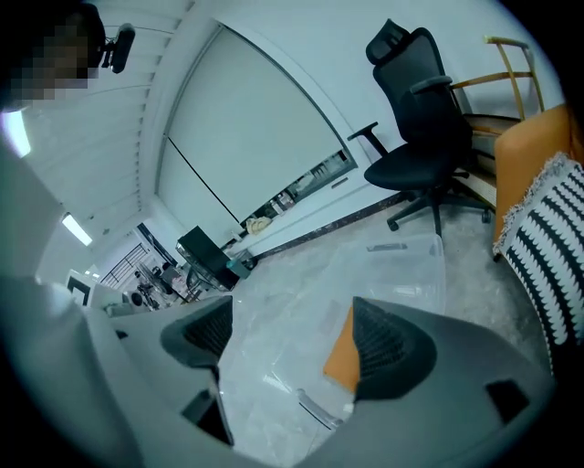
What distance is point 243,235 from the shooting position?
2.216 metres

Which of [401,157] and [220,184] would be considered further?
[220,184]

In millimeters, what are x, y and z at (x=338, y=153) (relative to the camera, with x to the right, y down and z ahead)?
(451, -743, 1152)

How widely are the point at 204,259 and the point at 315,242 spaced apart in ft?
5.026

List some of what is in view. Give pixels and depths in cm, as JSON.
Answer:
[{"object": "bin", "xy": [397, 266], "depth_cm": 60.0}, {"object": "orange pillow", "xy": [339, 357], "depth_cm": 42.3}]

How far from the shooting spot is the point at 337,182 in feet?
3.850

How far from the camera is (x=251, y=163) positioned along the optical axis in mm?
1381

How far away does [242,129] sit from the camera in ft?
3.860

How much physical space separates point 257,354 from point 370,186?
4.841 ft

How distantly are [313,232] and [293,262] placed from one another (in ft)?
1.239

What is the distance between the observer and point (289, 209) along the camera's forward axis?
1.579 m

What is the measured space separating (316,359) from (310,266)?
28.22 inches

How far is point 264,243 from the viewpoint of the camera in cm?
181.7

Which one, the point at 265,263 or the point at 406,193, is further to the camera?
the point at 265,263

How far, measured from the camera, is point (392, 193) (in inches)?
37.16

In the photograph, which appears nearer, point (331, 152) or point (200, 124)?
point (331, 152)

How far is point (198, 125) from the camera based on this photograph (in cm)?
124.8

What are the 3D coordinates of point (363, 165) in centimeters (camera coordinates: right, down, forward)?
(55.1, -50.5, 91.8)
